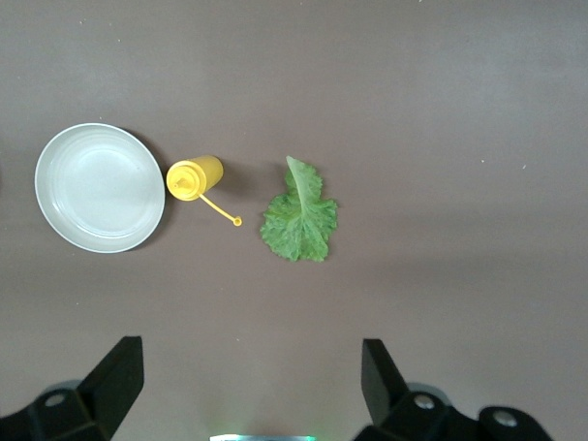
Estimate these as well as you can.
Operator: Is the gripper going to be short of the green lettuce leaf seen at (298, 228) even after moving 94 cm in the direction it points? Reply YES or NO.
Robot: NO
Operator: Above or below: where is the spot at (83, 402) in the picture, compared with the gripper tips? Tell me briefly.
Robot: In the picture, the spot at (83, 402) is below the gripper tips.
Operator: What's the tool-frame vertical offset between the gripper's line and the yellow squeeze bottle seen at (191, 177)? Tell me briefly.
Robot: Just 6.6 cm up.
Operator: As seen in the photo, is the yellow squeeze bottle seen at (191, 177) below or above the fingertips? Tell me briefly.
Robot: In the photo, the yellow squeeze bottle seen at (191, 177) is above the fingertips.
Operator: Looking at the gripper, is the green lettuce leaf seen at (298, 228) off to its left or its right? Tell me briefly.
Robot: Right, that's it.
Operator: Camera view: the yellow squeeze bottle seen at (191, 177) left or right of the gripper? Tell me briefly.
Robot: Going by the photo, left.
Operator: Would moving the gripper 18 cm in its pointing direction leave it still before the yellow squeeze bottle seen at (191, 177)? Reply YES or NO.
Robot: YES
